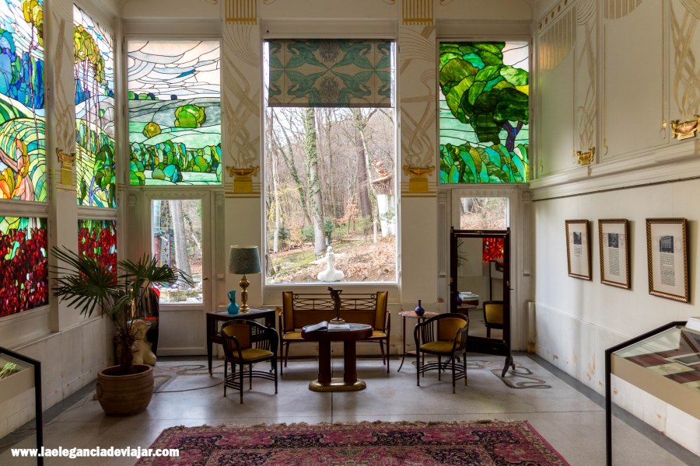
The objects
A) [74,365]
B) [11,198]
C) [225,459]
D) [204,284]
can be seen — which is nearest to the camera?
[225,459]

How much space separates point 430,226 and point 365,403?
3.37 metres

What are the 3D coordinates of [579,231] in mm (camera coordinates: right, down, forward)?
(2963, -15, 6961)

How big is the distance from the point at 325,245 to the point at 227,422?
386 cm

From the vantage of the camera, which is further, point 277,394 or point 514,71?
point 514,71

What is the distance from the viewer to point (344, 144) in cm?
891

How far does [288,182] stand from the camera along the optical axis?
349 inches

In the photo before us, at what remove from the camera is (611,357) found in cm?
428

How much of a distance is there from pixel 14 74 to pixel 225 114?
3.17 meters

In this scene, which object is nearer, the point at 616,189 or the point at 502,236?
the point at 616,189

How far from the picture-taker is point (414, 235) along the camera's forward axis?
8.59 meters

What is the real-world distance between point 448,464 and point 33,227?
5062 mm

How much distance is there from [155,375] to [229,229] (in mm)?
2412

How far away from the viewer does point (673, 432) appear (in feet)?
16.4

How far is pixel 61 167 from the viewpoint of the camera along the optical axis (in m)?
6.49

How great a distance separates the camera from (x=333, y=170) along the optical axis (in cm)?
891

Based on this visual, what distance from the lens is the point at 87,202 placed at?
749 cm

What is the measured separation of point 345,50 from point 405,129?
1660 millimetres

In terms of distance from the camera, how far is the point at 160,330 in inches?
343

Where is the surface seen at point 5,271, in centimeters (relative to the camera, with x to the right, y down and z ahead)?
(-350, 39, 548)

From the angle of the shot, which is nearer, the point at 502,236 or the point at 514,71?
the point at 502,236

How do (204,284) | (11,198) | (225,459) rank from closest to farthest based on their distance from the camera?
(225,459) < (11,198) < (204,284)

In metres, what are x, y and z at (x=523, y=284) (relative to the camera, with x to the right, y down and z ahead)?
(2.84, 0.85, 8.80)
